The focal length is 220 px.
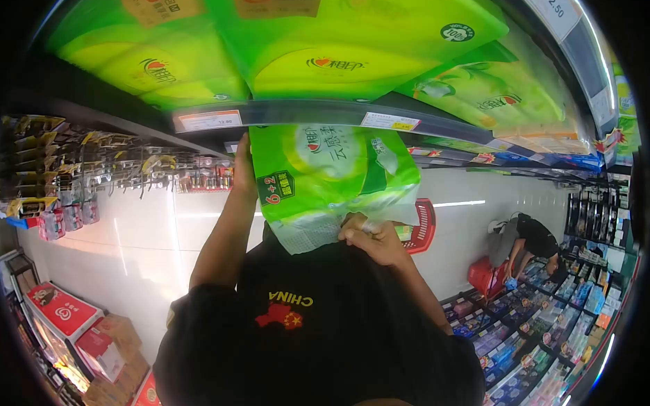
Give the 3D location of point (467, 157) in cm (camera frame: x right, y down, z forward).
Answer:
(80.6, -25.3, 99.5)

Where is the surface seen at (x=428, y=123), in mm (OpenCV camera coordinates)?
(182, -139, 327)

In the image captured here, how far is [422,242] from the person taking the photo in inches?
47.11

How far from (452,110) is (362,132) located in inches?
7.37

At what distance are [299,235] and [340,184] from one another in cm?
11.5

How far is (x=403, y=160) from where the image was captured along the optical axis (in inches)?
15.22

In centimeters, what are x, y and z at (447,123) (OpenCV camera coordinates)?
(22.4, -14.4, 32.6)

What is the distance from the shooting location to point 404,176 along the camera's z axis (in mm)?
372

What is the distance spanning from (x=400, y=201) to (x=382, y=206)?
0.129 feet

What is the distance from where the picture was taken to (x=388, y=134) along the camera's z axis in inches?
16.36

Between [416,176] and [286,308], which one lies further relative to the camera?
[416,176]

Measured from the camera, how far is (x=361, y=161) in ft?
1.234

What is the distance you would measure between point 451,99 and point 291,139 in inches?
11.51

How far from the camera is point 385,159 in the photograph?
383 millimetres

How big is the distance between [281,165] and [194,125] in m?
0.167

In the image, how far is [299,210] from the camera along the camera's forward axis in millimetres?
352

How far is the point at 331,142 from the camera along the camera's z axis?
39.1 centimetres

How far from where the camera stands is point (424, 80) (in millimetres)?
220

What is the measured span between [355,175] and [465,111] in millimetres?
226
